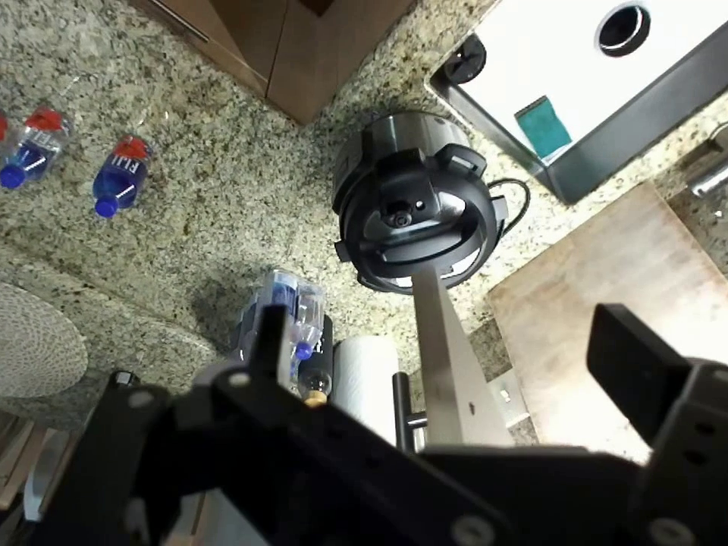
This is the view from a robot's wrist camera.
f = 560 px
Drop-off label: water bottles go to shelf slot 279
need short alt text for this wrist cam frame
Pressure cooker on a granite counter

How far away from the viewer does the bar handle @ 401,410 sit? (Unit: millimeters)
1255 mm

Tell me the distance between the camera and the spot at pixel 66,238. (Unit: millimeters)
1088 mm

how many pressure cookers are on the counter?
Just one

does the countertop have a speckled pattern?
Yes, the countertop is speckled.

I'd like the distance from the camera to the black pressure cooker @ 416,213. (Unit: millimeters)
764 mm

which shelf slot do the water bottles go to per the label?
They go to shelf slot 279.

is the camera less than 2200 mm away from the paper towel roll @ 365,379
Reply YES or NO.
YES

